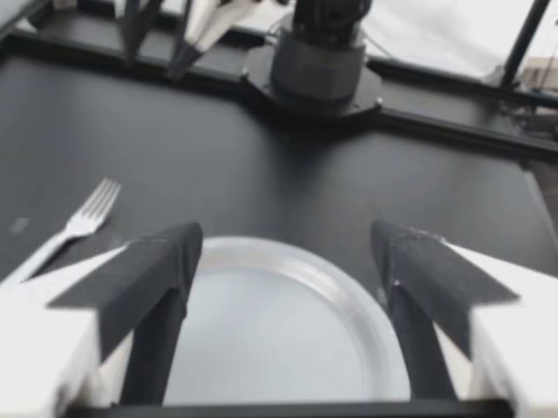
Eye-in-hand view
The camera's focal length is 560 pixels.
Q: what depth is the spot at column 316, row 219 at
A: approximately 23.7 inches
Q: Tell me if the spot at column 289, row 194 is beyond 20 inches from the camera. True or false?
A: true
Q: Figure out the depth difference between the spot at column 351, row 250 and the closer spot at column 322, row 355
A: approximately 4.3 inches
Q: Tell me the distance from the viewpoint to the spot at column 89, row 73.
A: approximately 29.7 inches
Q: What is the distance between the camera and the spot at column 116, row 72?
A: approximately 30.3 inches
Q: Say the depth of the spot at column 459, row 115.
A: approximately 33.7 inches
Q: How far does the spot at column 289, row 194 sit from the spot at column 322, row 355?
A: approximately 8.5 inches
